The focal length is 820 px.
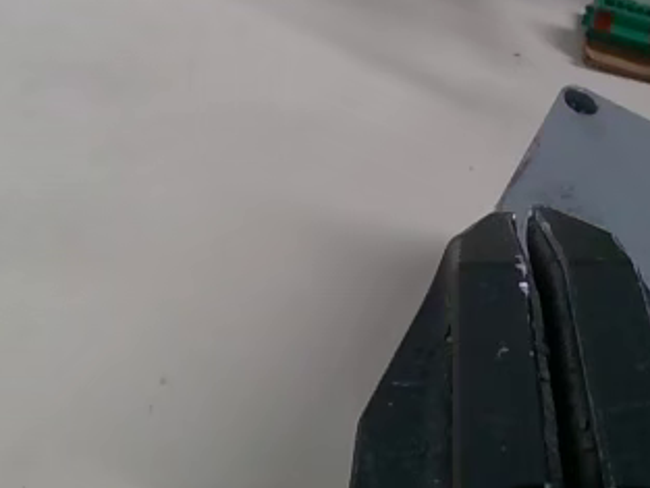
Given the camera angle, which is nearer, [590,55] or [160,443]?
[160,443]

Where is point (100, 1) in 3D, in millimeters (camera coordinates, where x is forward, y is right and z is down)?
(239, -64, -70)

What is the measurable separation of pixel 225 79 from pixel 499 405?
17.8 centimetres

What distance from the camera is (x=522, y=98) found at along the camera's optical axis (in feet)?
0.777

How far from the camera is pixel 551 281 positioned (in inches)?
2.97

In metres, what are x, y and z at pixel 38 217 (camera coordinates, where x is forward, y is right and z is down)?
(0.194, -0.064, -0.007)

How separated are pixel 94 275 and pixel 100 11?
89 millimetres

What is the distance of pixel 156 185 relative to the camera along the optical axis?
20.3cm

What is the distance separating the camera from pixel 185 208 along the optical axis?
0.655 ft

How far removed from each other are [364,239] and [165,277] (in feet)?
0.154

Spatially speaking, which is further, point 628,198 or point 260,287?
point 260,287

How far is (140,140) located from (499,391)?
0.534ft

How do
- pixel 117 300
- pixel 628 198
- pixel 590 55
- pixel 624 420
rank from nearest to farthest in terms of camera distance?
1. pixel 624 420
2. pixel 628 198
3. pixel 117 300
4. pixel 590 55

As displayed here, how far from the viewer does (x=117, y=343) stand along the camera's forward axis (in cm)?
17.8

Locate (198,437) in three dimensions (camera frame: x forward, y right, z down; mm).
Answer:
(168, -24, 37)

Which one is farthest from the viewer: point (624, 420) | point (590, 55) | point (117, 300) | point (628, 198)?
point (590, 55)

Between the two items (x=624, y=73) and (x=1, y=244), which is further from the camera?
(x=624, y=73)

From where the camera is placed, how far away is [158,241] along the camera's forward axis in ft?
0.636

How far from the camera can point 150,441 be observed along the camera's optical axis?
16.7cm

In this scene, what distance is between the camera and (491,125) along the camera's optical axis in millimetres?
229

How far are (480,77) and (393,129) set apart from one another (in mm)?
37

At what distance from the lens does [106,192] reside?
200 millimetres

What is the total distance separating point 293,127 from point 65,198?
59mm
